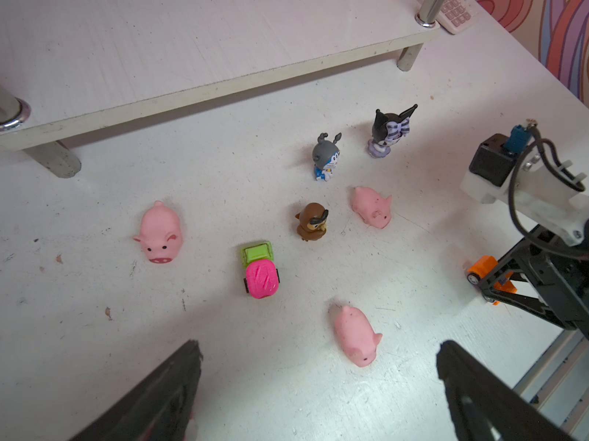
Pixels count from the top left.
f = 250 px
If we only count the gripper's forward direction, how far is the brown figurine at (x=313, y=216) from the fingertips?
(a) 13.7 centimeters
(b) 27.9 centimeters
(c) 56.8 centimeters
a
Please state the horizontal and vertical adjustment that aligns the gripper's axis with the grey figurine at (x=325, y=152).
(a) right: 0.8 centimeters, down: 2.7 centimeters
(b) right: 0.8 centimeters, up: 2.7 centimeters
b
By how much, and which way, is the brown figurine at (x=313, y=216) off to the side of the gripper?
left: 0.4 centimeters
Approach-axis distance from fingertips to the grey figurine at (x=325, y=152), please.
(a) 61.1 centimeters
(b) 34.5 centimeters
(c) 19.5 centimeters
c
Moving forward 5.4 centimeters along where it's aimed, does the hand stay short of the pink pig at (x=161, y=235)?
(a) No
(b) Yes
b
